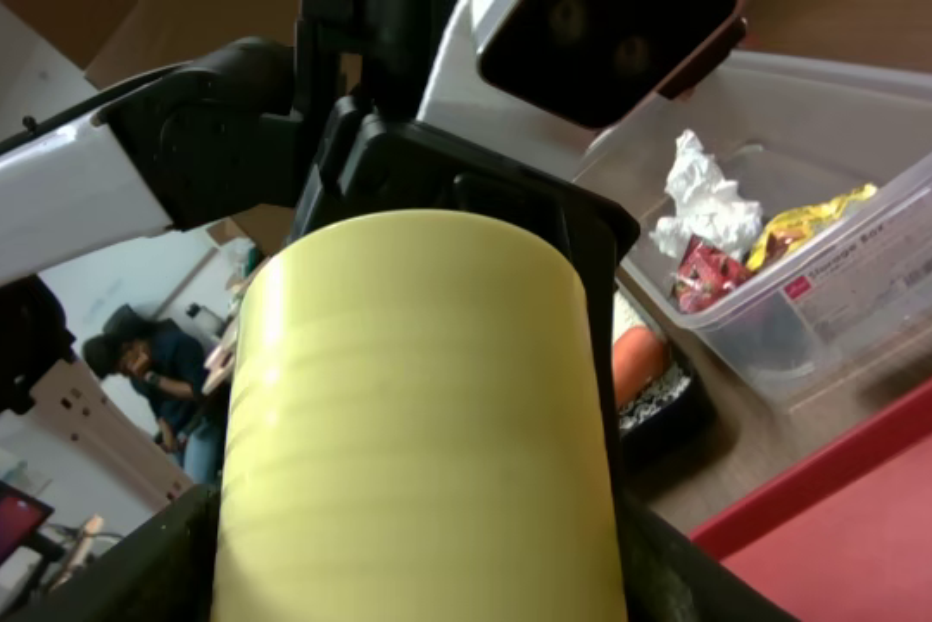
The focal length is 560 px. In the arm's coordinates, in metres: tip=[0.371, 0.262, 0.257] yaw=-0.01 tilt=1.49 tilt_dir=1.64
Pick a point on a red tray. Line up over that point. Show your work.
Red tray: at (841, 538)
Where the gripper would land: (407, 515)
Offset right in the image ~ 0.047 m
Offset up in the image ~ 0.118 m (measured in the arm's xy plane; from this camera angle, the point appears below the landing spot)
Image right, in the arm's axes = (cos(yaw), sin(yaw)) = (cos(-0.01), sin(-0.01)) = (1.000, -0.010)
Image up, in the arm's axes = (-sin(yaw), cos(yaw)) = (0.010, 1.000)
Move = offset right * image right + offset up * image up = 0.047 * (1.000, -0.010) + 0.118 * (0.010, 1.000) = (0.048, 0.118) m
Target = tip + move = (0.371, 0.262) + (0.048, 0.118) = (0.419, 0.380) m
Length of the move = sqrt(0.048**2 + 0.118**2) = 0.127 m
Lined up before the move (within 0.02 m)? 0.127 >= 0.02, so no
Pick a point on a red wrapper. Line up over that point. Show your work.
Red wrapper: at (703, 285)
Where the gripper would land: (407, 515)
Offset right in the image ~ 0.077 m
Offset up in the image ~ 0.310 m
Image right, in the arm's axes = (cos(yaw), sin(yaw)) = (cos(-0.01), sin(-0.01)) = (1.000, -0.010)
Image up, in the arm's axes = (-sin(yaw), cos(yaw)) = (0.010, 1.000)
Move = offset right * image right + offset up * image up = 0.077 * (1.000, -0.010) + 0.310 * (0.010, 1.000) = (0.080, 0.309) m
Target = tip + move = (0.371, 0.262) + (0.080, 0.309) = (0.451, 0.571) m
Length of the move = sqrt(0.080**2 + 0.309**2) = 0.319 m
Lined up before the move (within 0.02 m)? 0.319 >= 0.02, so no
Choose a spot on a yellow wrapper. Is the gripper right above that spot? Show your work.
Yellow wrapper: at (799, 223)
Where the gripper would land: (407, 515)
Offset right in the image ~ 0.148 m
Offset up in the image ~ 0.294 m
Image right, in the arm's axes = (cos(yaw), sin(yaw)) = (cos(-0.01), sin(-0.01)) = (1.000, -0.010)
Image up, in the arm's axes = (-sin(yaw), cos(yaw)) = (0.010, 1.000)
Move = offset right * image right + offset up * image up = 0.148 * (1.000, -0.010) + 0.294 * (0.010, 1.000) = (0.151, 0.293) m
Target = tip + move = (0.371, 0.262) + (0.151, 0.293) = (0.522, 0.555) m
Length of the move = sqrt(0.151**2 + 0.293**2) = 0.330 m
Lined up (within 0.02 m)? 0.330 >= 0.02, so no
